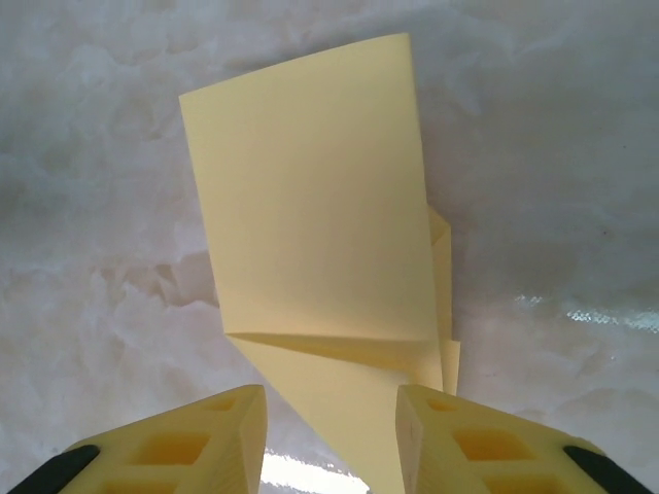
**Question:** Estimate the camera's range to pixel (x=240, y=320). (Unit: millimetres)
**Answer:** 134 millimetres

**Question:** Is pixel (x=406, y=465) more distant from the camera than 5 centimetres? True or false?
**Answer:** True

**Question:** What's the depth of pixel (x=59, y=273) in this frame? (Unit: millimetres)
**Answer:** 218 millimetres

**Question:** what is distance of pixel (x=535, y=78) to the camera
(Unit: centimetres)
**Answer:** 15.2 centimetres

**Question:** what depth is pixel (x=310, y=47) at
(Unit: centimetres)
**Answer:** 17.9 centimetres

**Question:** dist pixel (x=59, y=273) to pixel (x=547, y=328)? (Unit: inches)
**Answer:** 9.4 inches

